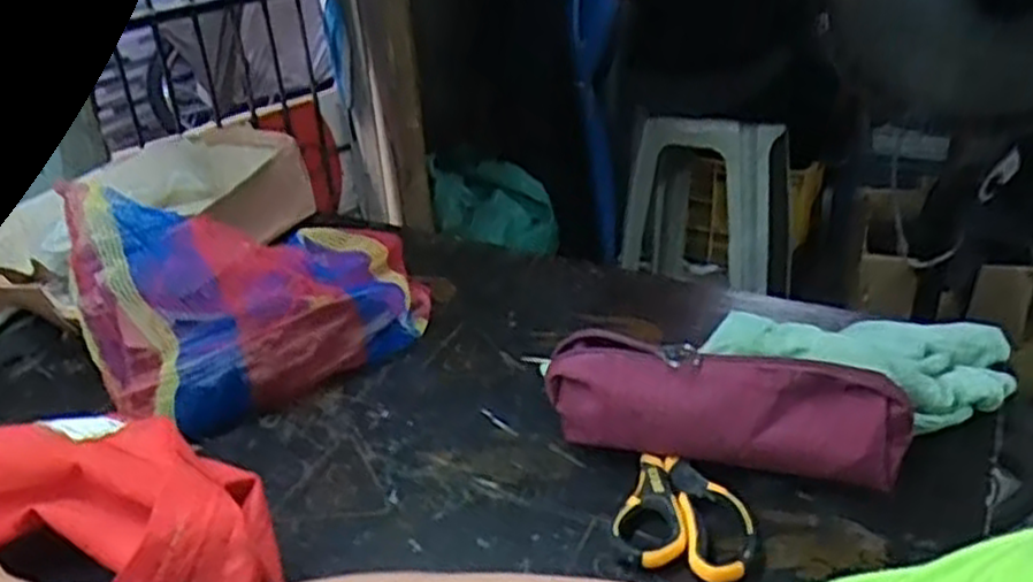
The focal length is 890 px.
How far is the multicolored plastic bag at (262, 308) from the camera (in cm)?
69.6
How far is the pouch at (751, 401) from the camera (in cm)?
57.5
